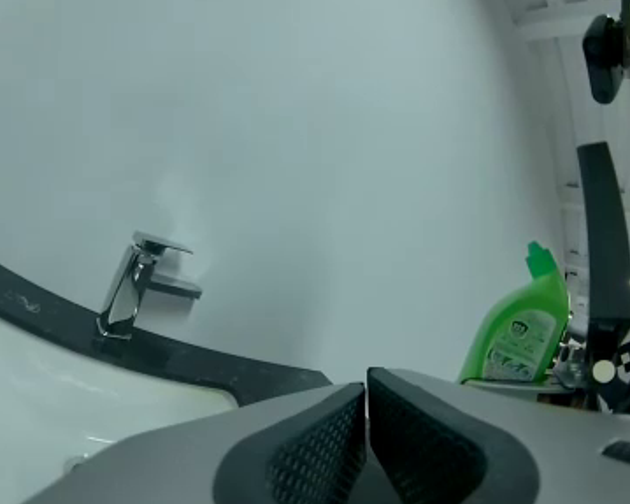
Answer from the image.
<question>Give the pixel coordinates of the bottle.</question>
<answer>(522,324)</answer>
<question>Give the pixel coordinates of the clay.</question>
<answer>No clay in view, so I can't say.</answer>
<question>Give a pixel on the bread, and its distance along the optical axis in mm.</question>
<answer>I don't see any bread in this image.</answer>
